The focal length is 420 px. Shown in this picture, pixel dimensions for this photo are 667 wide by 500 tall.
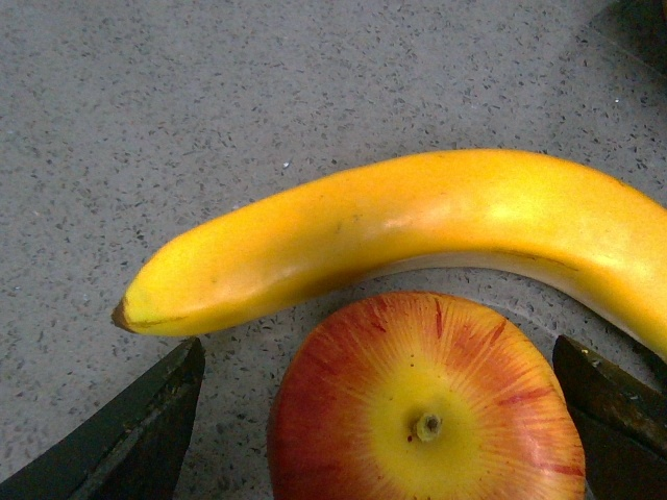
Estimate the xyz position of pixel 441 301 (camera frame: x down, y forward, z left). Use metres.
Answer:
(0.009, 0.083, -0.022)

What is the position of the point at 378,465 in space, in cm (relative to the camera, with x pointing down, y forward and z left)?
(3.6, 7.1, -0.8)

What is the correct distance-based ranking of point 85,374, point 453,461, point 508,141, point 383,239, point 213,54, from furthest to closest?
point 213,54 → point 508,141 → point 85,374 → point 383,239 → point 453,461

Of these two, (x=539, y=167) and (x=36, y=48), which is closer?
(x=539, y=167)

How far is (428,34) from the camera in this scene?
19.3 centimetres

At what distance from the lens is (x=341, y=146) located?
6.75 inches

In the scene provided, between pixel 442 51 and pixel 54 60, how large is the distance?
0.18 meters

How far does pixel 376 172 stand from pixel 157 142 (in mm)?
105

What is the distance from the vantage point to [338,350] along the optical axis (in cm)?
8.0

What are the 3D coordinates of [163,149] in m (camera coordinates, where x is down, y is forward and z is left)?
(-0.045, 0.175, 0.072)

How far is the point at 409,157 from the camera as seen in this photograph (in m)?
0.13

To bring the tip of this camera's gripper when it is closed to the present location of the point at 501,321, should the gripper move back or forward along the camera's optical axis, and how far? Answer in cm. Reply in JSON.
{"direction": "back", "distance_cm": 2.0}

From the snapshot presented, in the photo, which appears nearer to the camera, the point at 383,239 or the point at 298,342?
the point at 383,239

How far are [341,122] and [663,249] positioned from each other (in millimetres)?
121

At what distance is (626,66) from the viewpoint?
0.18 meters

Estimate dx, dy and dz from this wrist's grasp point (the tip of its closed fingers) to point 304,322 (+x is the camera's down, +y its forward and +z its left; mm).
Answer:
(2, 44, 19)

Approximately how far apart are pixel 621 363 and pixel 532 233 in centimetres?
6.2

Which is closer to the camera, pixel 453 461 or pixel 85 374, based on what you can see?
pixel 453 461

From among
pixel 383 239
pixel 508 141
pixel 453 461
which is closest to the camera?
pixel 453 461

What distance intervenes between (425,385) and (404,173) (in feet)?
0.22

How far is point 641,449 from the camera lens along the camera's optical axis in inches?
2.83

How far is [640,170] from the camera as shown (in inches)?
6.35

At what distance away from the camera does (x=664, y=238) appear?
112mm

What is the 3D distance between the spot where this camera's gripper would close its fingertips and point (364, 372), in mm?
25

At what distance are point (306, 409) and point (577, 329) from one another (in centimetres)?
10.8

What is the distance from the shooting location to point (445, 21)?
19.5 centimetres

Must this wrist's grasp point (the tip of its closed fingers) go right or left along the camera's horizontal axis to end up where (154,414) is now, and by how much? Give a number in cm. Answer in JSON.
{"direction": "left", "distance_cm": 4.2}
